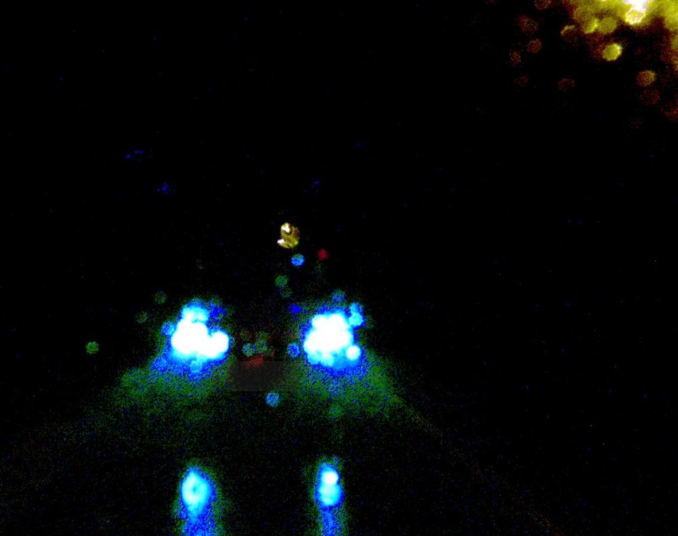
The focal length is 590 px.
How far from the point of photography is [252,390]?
5917mm

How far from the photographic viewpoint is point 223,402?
5854 millimetres

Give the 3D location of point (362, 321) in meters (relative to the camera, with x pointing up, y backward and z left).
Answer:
(-1.71, -19.20, -0.74)

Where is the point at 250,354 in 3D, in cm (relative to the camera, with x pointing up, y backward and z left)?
(-87, -592, 88)

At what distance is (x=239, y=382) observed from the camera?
5936 mm

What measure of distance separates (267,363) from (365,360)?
16.9 feet

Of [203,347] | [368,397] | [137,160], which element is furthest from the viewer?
[137,160]

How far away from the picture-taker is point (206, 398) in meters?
5.91

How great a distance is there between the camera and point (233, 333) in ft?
20.7

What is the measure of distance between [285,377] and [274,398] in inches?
12.5

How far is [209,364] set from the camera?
592 cm

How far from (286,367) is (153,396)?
256 centimetres

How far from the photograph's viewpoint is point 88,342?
12894 millimetres

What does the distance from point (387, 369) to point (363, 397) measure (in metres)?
2.30

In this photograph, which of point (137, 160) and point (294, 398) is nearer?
point (294, 398)

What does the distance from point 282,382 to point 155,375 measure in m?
4.24

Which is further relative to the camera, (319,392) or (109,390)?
(109,390)

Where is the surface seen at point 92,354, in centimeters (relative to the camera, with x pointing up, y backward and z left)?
(-173, -1142, 494)

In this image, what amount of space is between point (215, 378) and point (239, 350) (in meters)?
0.37

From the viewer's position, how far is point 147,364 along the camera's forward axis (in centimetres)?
1032

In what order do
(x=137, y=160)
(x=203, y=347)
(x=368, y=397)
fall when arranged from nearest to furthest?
(x=203, y=347), (x=368, y=397), (x=137, y=160)

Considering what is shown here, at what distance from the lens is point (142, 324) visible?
678 inches
